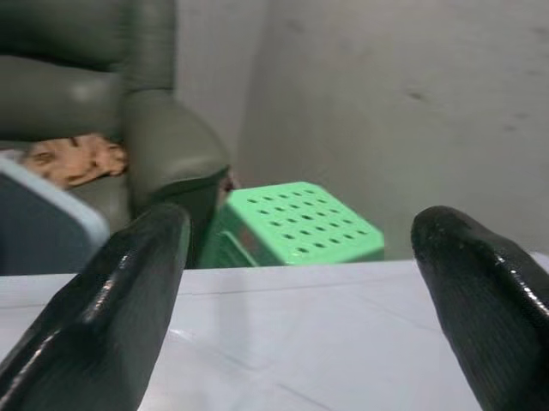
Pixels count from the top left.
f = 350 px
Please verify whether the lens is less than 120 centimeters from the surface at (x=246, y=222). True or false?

True.

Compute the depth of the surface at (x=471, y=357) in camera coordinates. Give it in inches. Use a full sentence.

Looking through the camera, the surface at (x=471, y=357) is about 2.9 inches away.

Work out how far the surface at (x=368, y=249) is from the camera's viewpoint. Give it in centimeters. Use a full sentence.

Measured from the camera, the surface at (x=368, y=249) is 61.8 centimeters away.

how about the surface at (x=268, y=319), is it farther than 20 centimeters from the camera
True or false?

True.

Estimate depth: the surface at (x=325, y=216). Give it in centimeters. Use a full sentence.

The surface at (x=325, y=216) is at a depth of 68.3 centimeters.

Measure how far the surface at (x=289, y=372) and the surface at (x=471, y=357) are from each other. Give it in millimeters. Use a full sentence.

The distance of the surface at (x=289, y=372) from the surface at (x=471, y=357) is about 157 millimeters.

